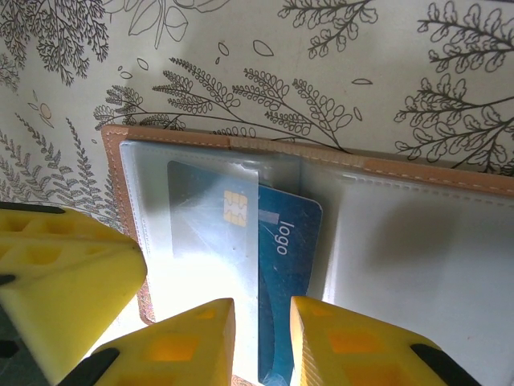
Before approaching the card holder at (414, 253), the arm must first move 4cm right and 2cm up.
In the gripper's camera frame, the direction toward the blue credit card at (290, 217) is up.
